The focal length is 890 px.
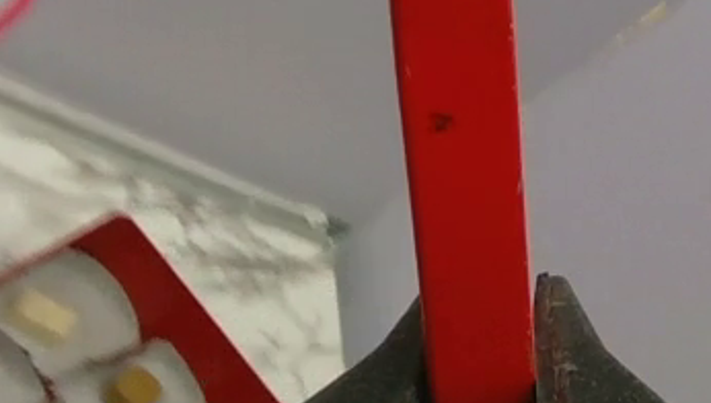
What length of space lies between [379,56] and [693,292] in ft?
0.951

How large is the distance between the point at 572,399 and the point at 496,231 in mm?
19

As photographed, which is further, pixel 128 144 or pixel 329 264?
pixel 329 264

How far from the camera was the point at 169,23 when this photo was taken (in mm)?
640

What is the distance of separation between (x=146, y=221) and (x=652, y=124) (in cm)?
37.5

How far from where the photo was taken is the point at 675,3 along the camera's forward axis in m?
0.655

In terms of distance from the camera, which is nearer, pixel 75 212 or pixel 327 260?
pixel 75 212

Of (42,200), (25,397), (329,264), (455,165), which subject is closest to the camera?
(455,165)

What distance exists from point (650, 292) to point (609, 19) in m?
0.218

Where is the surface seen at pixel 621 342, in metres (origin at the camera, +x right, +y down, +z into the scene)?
(0.184, 0.098, 0.599)

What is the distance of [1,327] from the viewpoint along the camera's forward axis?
550 millimetres

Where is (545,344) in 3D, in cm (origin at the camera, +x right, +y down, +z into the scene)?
(2.3, 1.7, 10.5)

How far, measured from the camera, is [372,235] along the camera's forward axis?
0.837 meters

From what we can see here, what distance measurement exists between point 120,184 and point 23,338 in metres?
0.161

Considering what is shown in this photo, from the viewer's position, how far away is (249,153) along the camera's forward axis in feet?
2.486

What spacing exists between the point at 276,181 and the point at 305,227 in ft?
0.158

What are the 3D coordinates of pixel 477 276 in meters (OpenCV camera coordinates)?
(0.012, 0.007, 0.086)

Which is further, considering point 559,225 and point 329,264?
point 329,264

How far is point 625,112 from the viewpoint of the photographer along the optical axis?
66.1 centimetres

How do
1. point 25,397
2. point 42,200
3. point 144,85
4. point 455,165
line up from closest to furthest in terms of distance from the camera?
point 455,165 < point 25,397 < point 42,200 < point 144,85

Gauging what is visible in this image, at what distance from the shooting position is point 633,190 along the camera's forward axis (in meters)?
0.632

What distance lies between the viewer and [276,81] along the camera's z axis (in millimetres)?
695

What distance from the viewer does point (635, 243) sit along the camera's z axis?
0.615 m
